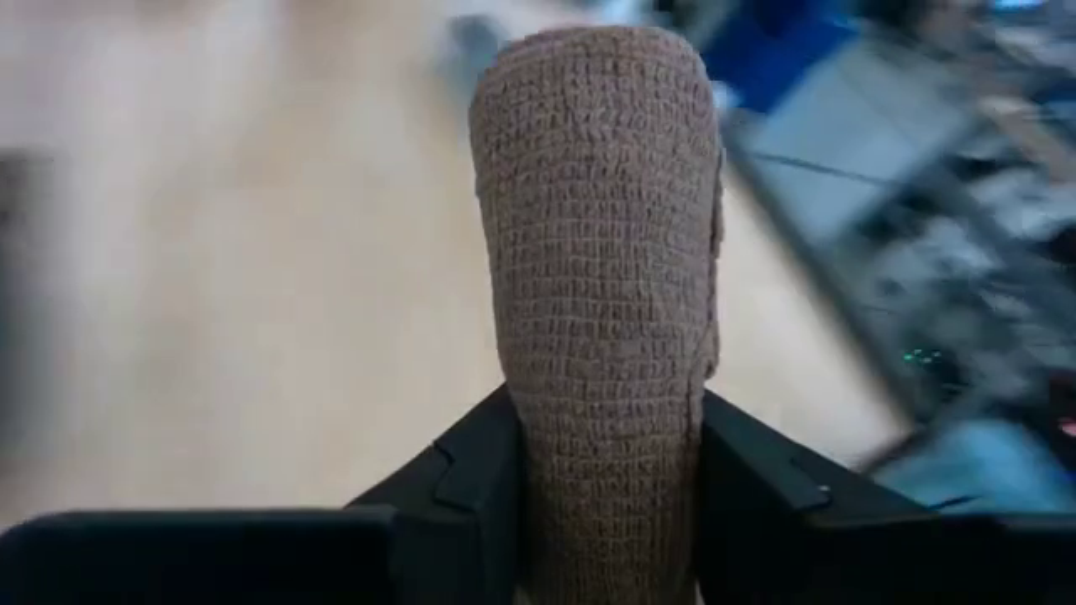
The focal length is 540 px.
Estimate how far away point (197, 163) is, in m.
0.292
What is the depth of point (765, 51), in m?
2.964
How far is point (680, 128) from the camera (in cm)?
8.2
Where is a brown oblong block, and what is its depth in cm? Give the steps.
Pixel: (597, 252)
Edges: (495, 315), (717, 315)
Span in the image = 717 - 495 = 222 px
Real span: about 3.6 cm
Depth = focal length * real span / span in the image = 540 * 3.6 / 222 = 8.8 cm
